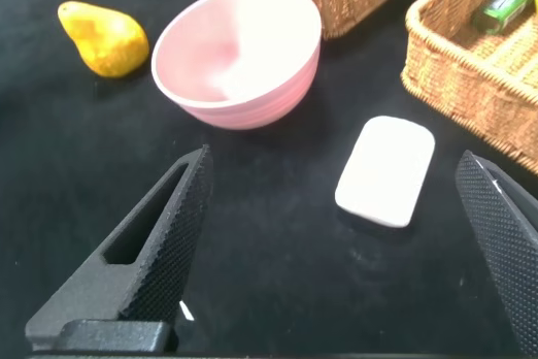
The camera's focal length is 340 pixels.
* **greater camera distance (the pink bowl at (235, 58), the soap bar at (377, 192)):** The pink bowl.
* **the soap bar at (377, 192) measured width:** 5.9 centimeters.
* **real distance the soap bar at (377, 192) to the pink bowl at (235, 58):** 20.8 centimeters.
